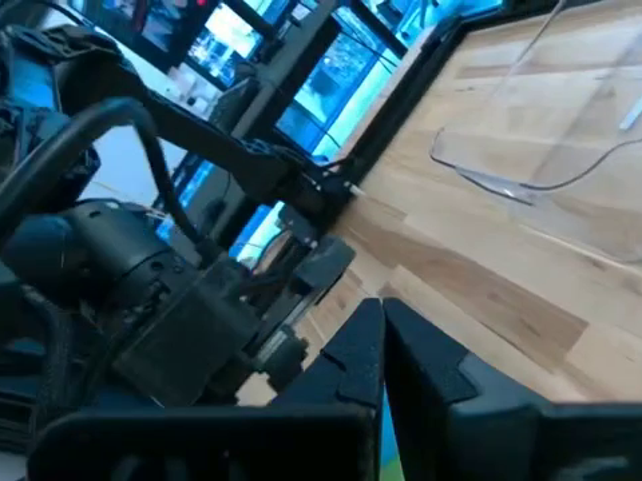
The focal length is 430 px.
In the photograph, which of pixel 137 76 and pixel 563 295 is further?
pixel 137 76

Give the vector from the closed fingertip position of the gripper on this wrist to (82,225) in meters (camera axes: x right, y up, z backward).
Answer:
(-0.139, 0.027, -0.120)

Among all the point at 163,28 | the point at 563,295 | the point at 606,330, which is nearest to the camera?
the point at 606,330

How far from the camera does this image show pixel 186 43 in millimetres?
1232

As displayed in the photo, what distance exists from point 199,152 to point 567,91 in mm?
430

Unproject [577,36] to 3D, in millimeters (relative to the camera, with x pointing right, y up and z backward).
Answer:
(282, 225, -460)

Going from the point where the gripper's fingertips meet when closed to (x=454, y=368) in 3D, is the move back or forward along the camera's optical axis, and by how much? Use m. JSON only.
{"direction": "back", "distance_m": 0.041}

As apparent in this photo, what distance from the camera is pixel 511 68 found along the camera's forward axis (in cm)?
53.1

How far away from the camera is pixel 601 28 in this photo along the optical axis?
0.436m

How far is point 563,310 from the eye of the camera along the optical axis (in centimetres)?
30.6

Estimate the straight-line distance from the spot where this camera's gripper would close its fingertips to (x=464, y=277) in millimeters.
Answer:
320

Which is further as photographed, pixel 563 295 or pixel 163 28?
pixel 163 28

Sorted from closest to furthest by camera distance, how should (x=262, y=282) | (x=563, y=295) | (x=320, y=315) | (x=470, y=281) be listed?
(x=563, y=295) → (x=470, y=281) → (x=320, y=315) → (x=262, y=282)

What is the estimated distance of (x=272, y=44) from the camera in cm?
134.1

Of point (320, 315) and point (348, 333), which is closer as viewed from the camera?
point (348, 333)

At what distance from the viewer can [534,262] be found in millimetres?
349

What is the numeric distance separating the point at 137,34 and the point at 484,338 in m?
1.292

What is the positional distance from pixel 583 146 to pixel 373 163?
0.364 metres

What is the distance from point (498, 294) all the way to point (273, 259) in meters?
0.462

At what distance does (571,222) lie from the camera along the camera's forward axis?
1.118 feet

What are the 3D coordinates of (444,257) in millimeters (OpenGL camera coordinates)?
(128, -17, -443)

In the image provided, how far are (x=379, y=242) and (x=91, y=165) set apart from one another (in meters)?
0.370

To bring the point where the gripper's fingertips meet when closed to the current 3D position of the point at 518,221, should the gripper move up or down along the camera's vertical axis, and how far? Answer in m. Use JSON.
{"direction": "up", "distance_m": 0.037}

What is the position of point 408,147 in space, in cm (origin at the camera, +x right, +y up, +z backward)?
(13.0, 13.8, -63.7)

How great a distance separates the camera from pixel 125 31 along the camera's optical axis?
1246 mm

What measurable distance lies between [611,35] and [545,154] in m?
0.147

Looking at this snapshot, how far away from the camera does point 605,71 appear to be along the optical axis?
15.69 inches
